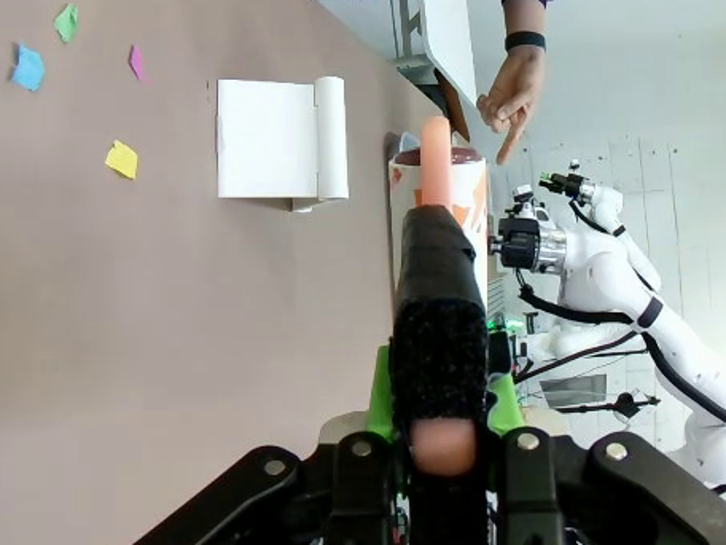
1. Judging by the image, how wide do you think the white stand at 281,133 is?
Roughly 108mm
